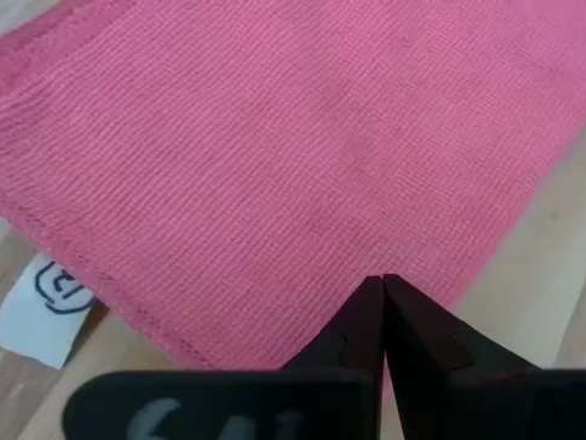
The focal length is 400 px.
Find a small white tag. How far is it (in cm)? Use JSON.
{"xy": [38, 312], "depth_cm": 11.1}
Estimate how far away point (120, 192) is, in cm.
11.5
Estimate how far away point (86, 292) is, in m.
0.111
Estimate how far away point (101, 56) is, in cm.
12.3
